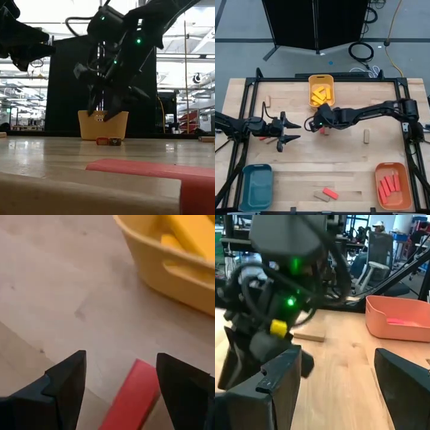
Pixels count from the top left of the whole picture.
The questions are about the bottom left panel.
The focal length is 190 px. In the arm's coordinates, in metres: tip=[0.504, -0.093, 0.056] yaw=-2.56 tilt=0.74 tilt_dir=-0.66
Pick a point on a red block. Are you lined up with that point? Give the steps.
Red block: pixel (133, 393)
Going straight down, the gripper lands at: (133, 365)
Offset right in the image ≈ -0.001 m
Offset up in the image ≈ -0.021 m
Image right, in the arm's axes = (cos(yaw), sin(yaw)) = (cos(-2.56), sin(-2.56)) = (-0.836, -0.549)
Image up, in the arm's axes = (-sin(yaw), cos(yaw)) = (0.549, -0.836)
Move = offset right × image right + offset up × image up = -0.001 × (-0.836, -0.549) + (-0.021) × (0.549, -0.836) = (-0.011, 0.018) m
New position = tip + move = (0.504, -0.093) + (-0.011, 0.018) = (0.493, -0.075) m
Length of the move = √((-0.011)² + 0.018²) = 0.021 m
Lined up (within 0.02 m)? 0.021 ≥ 0.02, so no
